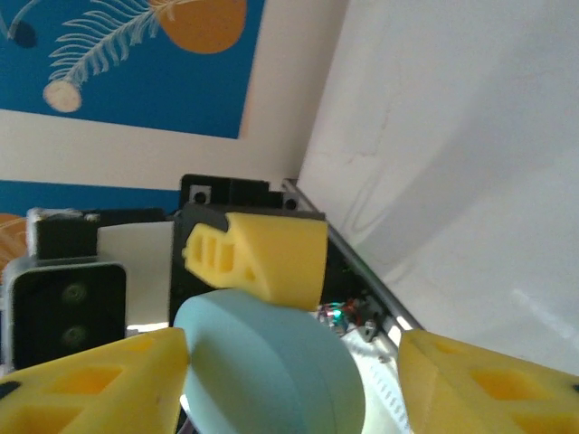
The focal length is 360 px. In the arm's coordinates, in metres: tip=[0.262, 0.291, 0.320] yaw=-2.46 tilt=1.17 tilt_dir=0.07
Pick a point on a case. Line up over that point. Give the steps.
Case: at (271, 370)
Going straight down, the gripper lands at: (292, 344)
Offset right in the image ≈ 0.011 m, ignoring height (the point only appears left of the landing spot because of the viewpoint)
Offset up in the image ≈ -0.001 m
Image right, in the arm's axes = (cos(yaw), sin(yaw)) = (cos(-2.46), sin(-2.46)) = (-0.777, -0.630)
Image up, in the arm's axes = (-sin(yaw), cos(yaw)) = (0.630, -0.777)
Move = offset right * image right + offset up * image up = 0.011 * (-0.777, -0.630) + (-0.001) * (0.630, -0.777) = (-0.009, -0.006) m
Goal = tip + move = (0.262, 0.291) + (-0.009, -0.006) = (0.253, 0.285) m
Length of the move = sqrt((-0.009)^2 + (-0.006)^2) = 0.011 m
Already lined up (within 0.02 m)? 0.011 < 0.02, so yes
